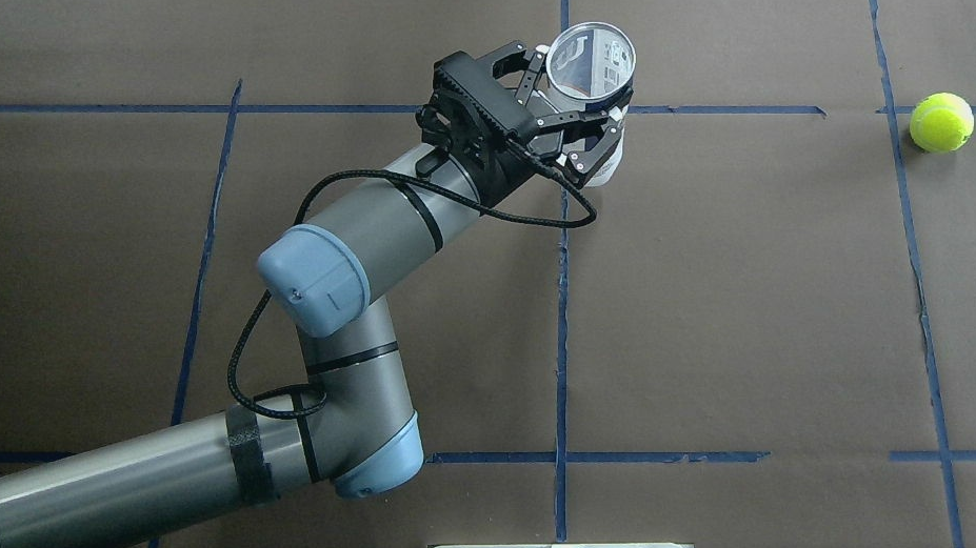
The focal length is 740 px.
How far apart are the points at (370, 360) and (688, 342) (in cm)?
35.4
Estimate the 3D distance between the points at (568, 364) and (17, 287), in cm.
61.8
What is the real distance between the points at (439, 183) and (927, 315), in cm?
57.5
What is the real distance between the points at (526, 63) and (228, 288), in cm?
44.2
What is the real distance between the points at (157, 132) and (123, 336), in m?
0.25
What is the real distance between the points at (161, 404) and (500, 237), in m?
0.39
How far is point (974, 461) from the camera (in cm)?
75.8
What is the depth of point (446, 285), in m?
0.82
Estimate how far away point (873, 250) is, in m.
0.83
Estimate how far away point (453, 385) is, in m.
0.78
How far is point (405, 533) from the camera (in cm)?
73.2
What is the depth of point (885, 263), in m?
0.83
